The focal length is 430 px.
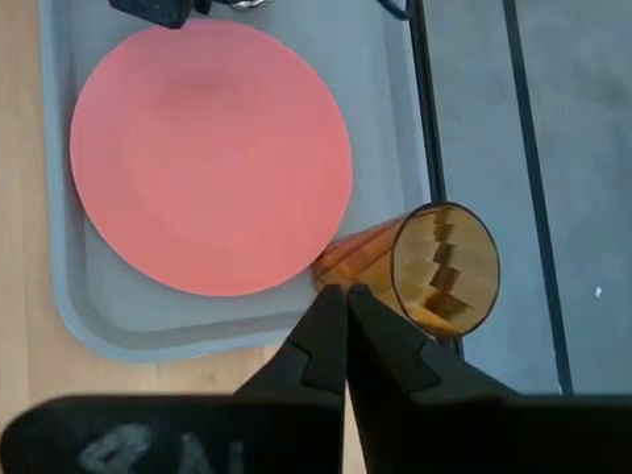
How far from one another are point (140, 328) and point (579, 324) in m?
1.871

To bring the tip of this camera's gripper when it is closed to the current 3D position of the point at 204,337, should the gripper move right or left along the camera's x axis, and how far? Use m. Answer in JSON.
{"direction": "left", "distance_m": 0.101}

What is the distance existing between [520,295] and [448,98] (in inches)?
31.01

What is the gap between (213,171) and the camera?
1.286ft

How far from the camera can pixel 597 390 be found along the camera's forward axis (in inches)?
69.04

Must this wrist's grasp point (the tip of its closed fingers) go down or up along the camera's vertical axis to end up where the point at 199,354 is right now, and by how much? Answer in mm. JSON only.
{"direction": "down", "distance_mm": 80}

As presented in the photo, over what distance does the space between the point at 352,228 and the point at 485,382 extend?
38.2 cm

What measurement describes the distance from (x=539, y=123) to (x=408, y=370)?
78.62 inches

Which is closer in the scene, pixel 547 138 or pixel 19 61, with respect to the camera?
pixel 19 61

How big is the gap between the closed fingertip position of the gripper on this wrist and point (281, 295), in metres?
0.302

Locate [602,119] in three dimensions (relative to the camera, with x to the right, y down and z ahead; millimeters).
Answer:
(1269, -523, 1946)

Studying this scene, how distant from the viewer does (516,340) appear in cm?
161.6

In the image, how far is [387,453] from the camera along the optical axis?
0.067 meters

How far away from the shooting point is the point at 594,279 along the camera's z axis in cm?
181.4

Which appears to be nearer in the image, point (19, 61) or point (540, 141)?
point (19, 61)

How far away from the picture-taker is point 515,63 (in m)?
1.766

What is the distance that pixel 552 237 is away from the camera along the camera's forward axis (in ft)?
5.730

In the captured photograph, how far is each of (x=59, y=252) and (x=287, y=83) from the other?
0.255 m

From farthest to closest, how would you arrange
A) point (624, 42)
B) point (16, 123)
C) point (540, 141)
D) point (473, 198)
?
point (624, 42) > point (540, 141) > point (473, 198) > point (16, 123)

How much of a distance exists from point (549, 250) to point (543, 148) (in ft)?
1.376

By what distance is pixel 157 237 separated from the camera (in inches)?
14.31

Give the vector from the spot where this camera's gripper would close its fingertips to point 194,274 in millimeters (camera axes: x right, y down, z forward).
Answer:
(-111, 14, 258)

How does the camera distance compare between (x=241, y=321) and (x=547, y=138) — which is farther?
(x=547, y=138)

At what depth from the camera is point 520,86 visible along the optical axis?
176.3cm

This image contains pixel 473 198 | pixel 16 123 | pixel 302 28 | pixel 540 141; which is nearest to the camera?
pixel 16 123

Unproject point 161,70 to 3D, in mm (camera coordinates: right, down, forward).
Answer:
(-140, -150, 380)

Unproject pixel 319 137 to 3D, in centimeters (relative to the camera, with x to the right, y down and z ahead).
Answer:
(0.3, -9.8, 42.4)
